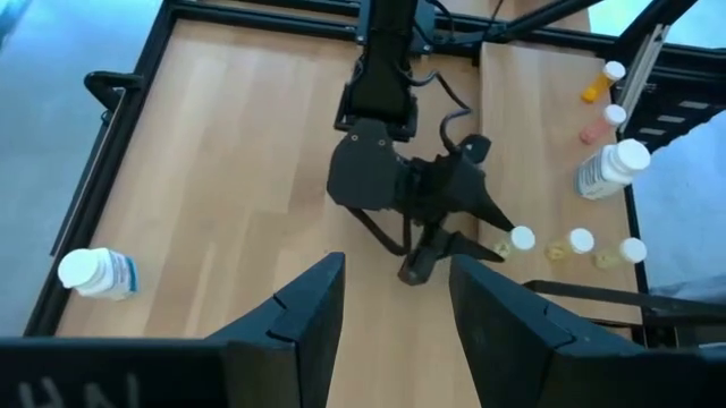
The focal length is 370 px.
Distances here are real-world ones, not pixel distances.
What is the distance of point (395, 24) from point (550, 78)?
1.164 feet

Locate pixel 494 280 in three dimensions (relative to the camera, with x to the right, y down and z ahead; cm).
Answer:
(3.0, 1.7, 8.5)

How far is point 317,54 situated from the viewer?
592 mm

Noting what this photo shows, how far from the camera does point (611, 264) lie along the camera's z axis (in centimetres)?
44.9

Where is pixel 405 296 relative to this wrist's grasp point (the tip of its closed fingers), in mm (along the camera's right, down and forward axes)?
(41, 95, 362)

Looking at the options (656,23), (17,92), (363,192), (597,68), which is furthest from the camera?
(17,92)

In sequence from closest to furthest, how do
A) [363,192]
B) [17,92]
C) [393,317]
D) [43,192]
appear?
[363,192]
[393,317]
[43,192]
[17,92]

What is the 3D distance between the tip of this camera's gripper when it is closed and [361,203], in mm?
215

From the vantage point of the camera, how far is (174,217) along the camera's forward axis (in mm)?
485

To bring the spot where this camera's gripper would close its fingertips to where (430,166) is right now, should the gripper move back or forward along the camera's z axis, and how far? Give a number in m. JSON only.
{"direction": "forward", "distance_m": 0.272}

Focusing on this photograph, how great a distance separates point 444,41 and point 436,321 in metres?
0.441

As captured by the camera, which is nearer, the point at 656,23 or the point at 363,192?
the point at 363,192

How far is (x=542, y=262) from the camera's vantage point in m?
0.453

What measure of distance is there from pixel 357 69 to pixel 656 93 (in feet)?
1.926

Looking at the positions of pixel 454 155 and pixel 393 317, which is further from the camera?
pixel 393 317

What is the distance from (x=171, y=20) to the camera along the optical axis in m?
0.579

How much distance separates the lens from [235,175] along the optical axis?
1.676 ft

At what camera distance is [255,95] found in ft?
1.822

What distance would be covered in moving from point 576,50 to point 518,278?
1.408ft

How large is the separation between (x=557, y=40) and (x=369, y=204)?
509mm

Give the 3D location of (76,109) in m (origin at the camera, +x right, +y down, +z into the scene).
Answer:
(-1.120, -0.380, 1.408)

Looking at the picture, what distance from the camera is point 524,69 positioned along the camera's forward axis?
0.565 m

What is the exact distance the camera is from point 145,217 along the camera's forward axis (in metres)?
0.483

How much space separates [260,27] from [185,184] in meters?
0.289

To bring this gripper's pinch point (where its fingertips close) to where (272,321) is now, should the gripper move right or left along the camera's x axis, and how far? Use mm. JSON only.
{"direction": "left", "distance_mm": 26}

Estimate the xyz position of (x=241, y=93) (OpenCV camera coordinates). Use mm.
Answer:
(-188, -173, 555)

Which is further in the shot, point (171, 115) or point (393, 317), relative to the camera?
point (171, 115)
